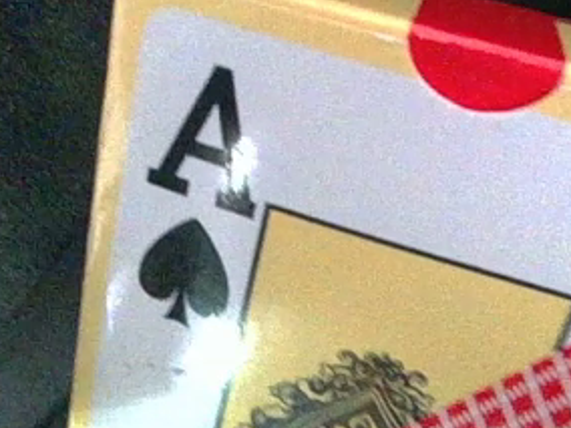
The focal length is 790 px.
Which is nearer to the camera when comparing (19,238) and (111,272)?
(111,272)

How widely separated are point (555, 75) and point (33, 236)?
88 millimetres

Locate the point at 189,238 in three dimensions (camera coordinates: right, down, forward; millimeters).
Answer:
(-9, 2, 76)

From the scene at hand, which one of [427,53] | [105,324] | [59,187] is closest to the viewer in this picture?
[427,53]

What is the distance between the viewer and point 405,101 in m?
0.065

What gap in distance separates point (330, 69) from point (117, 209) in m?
0.026

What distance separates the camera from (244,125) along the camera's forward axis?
0.227ft

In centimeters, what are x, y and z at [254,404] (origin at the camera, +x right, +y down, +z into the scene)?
(-0.3, 1.9, 8.3)

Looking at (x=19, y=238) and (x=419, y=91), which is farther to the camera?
(x=19, y=238)

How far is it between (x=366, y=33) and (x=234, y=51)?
0.012 metres

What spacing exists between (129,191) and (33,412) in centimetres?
8.0

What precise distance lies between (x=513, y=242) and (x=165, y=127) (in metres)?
0.032

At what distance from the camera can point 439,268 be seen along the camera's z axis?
71 millimetres

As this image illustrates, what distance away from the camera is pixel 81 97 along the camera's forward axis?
106 millimetres

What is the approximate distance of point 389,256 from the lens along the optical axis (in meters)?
0.072

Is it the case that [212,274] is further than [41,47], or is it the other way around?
[41,47]

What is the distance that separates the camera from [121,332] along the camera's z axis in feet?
0.273

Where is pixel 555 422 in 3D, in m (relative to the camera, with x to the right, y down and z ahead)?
(0.025, 0.019, 0.076)

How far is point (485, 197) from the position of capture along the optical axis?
0.220ft

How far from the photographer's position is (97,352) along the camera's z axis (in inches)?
3.36

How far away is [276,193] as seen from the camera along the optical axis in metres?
0.071

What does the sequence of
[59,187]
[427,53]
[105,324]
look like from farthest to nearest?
[59,187] → [105,324] → [427,53]
